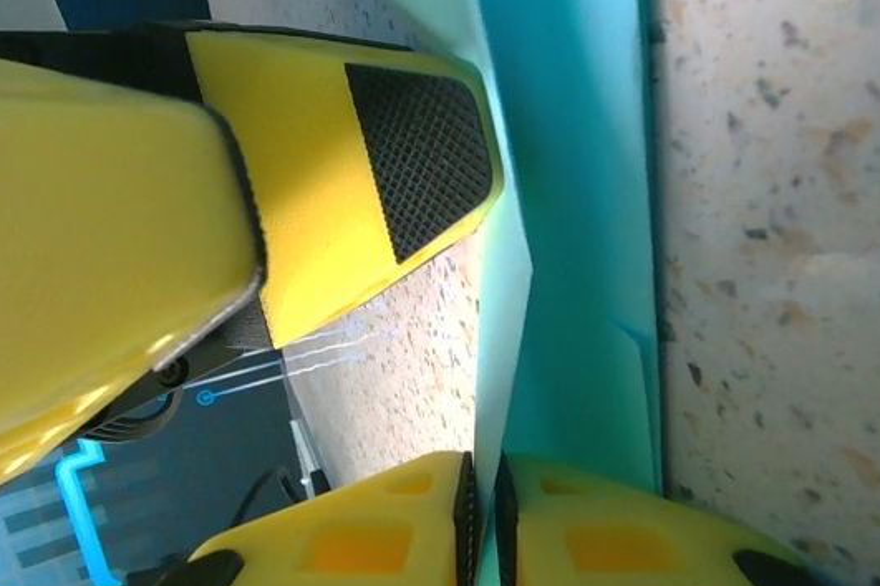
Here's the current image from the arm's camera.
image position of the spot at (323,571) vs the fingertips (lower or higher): Lower
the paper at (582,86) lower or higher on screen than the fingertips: Higher
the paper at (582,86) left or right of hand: Right
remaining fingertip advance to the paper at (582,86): 0.6 cm
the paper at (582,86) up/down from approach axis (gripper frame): Up 5.5 cm
